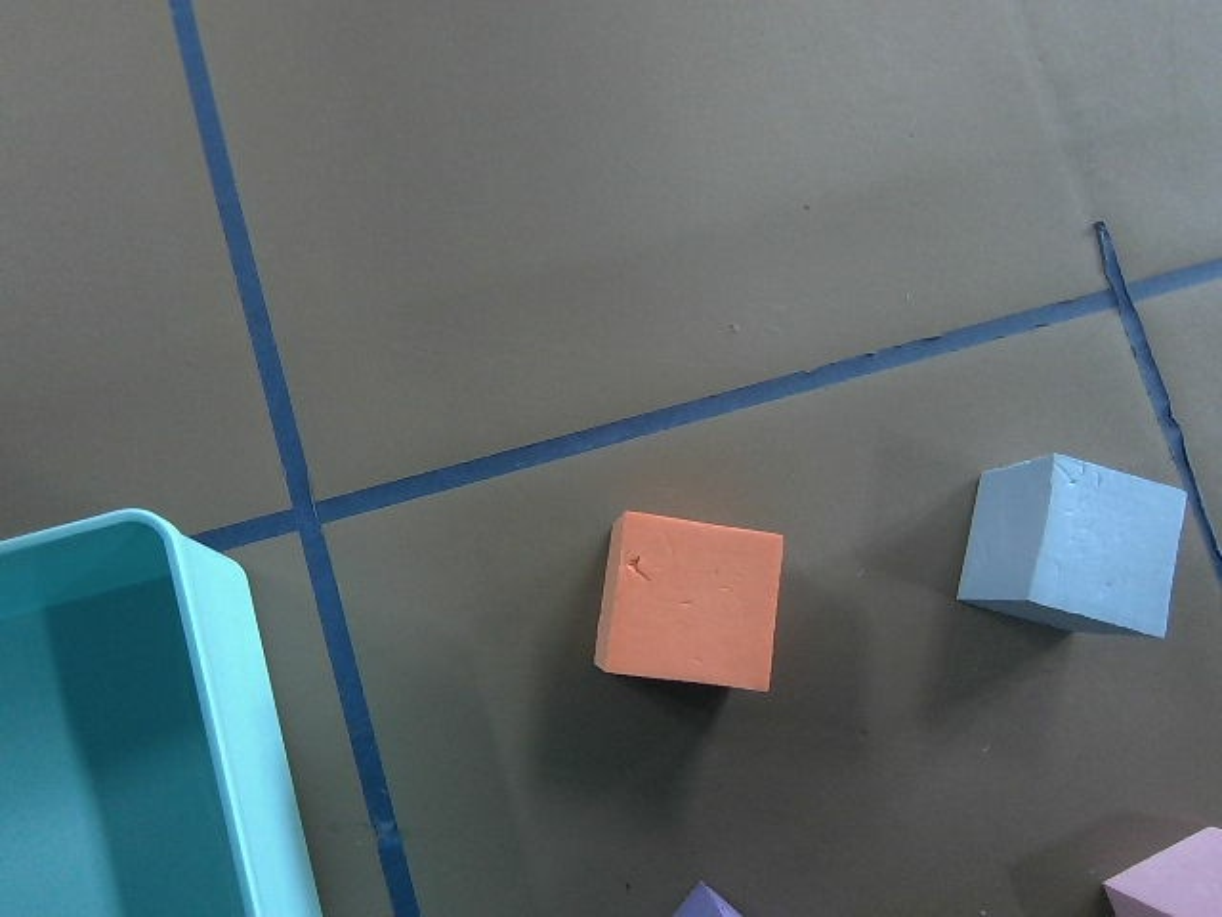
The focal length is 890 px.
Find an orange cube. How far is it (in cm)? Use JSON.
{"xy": [690, 591], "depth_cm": 33.6}
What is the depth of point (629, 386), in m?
0.408
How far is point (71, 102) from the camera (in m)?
0.400
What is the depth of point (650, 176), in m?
0.425
